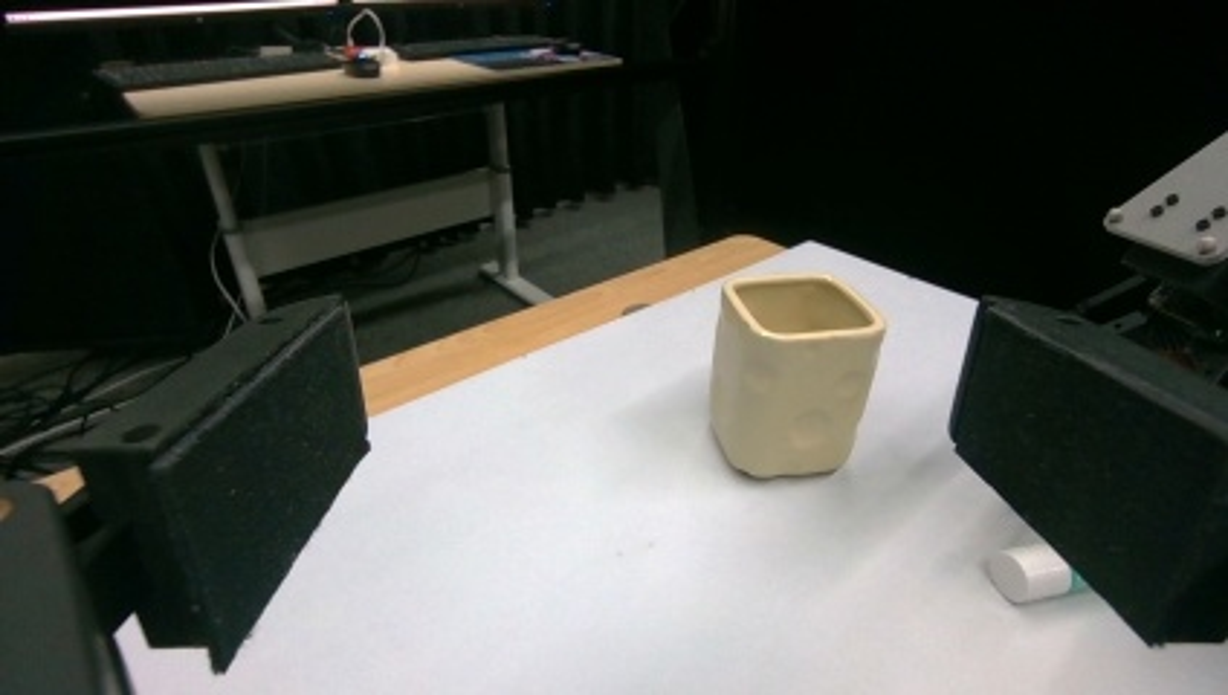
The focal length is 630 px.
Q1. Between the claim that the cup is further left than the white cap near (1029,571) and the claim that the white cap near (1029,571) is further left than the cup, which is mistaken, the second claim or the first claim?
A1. the second claim

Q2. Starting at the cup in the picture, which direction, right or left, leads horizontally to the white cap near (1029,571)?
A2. right

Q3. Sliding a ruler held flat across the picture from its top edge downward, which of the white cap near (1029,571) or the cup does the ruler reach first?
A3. the cup

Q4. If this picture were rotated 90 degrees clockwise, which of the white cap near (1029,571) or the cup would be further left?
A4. the white cap

